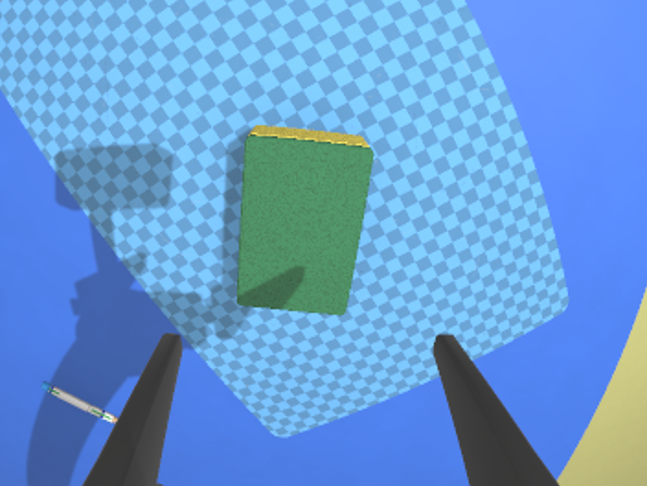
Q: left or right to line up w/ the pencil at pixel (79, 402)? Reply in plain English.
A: Left.
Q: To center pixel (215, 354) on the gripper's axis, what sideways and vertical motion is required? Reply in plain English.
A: That's 61 mm left and 144 mm down.
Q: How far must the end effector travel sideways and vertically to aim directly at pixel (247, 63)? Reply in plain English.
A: Adjust 30 mm left and 74 mm up.
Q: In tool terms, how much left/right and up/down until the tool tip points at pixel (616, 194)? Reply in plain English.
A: That's 252 mm right and 7 mm up.
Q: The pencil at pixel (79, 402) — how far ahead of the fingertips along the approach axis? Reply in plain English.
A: 153 mm or so.
